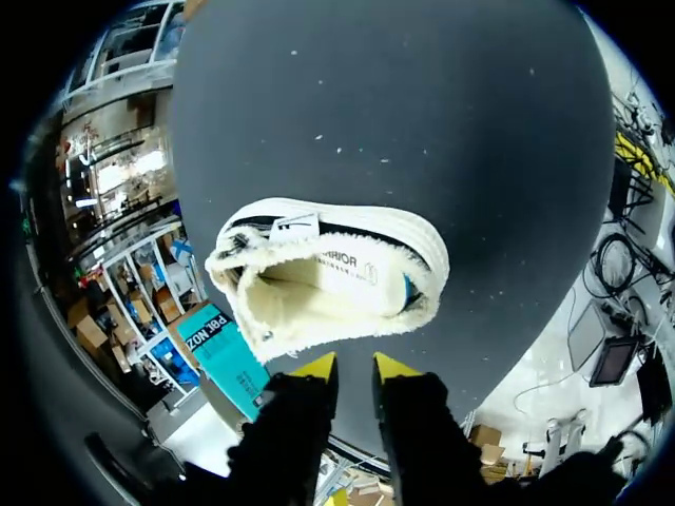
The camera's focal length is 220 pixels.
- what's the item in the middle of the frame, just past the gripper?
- It's a shoe with a fuzzy, fleece-like lining.
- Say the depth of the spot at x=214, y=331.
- 478 mm
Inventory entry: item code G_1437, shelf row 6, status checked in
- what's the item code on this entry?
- G_1437
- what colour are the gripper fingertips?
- Yellow
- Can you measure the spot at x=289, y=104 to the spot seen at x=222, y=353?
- 502 mm
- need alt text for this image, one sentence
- Fisheye view of a gripper reaching toward a single fuzzy-lined shoe on a dark tabletop in a cluttered workspace.
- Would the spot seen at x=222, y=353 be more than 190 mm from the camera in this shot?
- yes
